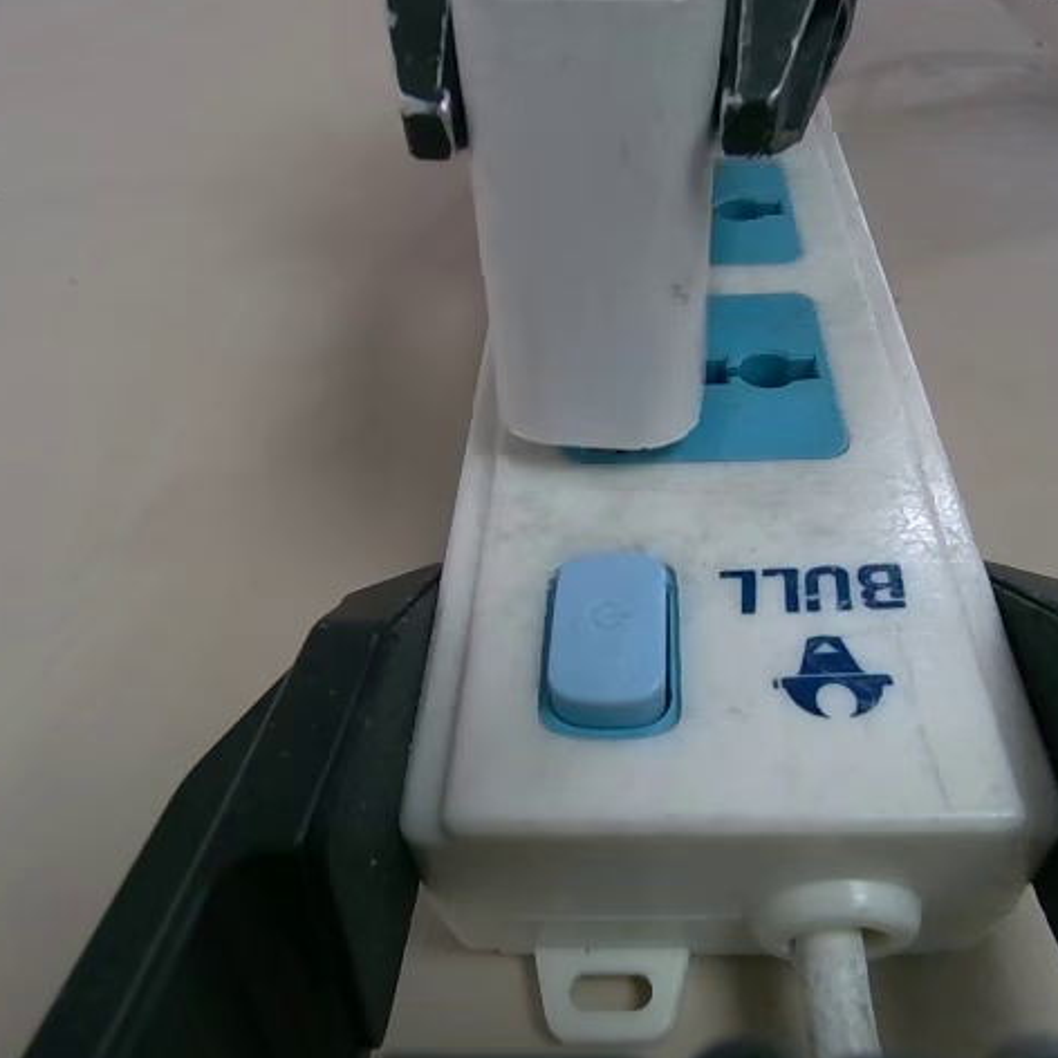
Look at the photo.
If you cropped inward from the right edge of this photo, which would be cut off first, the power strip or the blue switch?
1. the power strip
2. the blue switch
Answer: 1
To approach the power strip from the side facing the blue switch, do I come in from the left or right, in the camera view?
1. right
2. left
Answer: 2
